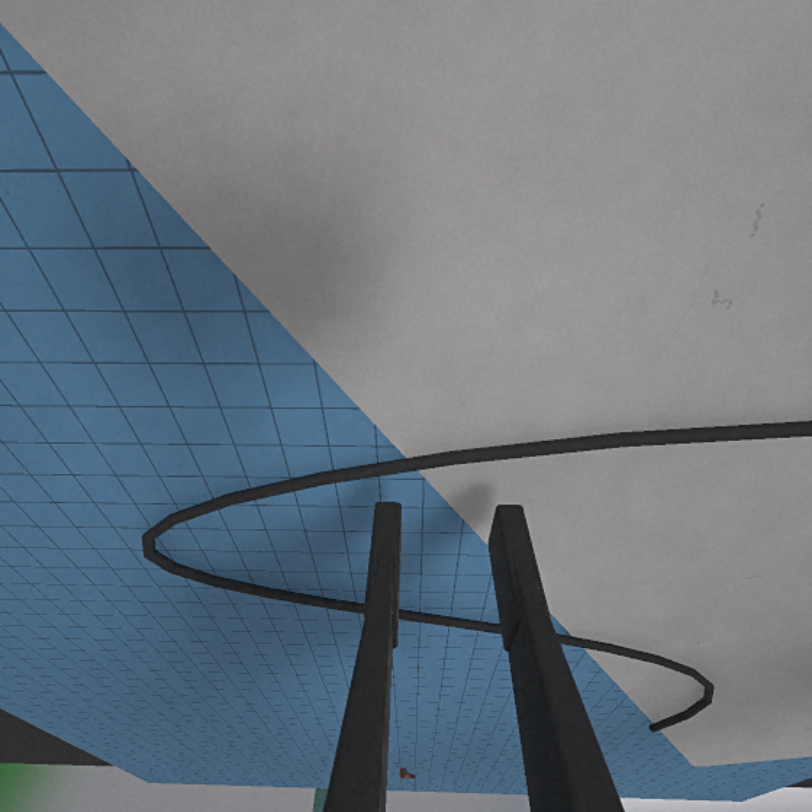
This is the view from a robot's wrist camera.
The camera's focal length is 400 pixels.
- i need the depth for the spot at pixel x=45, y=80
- 6.3 centimetres
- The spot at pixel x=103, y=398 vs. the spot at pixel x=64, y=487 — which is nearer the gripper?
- the spot at pixel x=103, y=398
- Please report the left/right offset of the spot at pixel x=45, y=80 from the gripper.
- left by 6.9 centimetres
